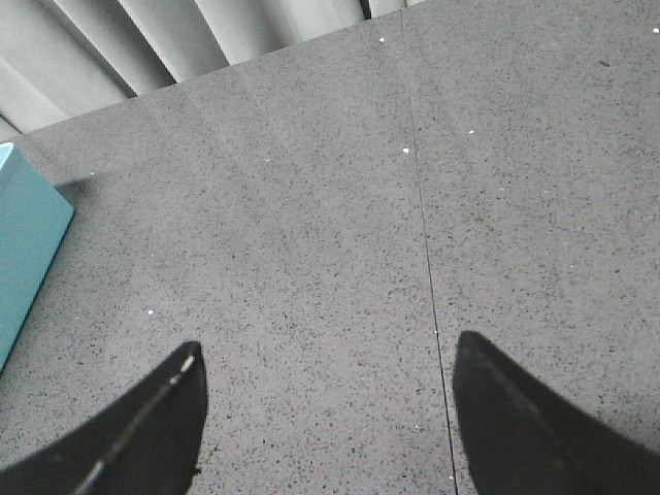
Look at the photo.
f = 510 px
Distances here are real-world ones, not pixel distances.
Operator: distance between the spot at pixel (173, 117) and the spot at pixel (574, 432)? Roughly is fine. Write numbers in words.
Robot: six hundred forty-six millimetres
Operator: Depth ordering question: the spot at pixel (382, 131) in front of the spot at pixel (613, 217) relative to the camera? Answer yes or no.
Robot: no
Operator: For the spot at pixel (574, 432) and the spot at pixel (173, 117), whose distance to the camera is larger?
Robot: the spot at pixel (173, 117)
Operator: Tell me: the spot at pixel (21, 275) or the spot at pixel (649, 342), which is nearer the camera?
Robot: the spot at pixel (649, 342)
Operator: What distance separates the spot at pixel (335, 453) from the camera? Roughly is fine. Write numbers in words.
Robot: three hundred thirty-two millimetres
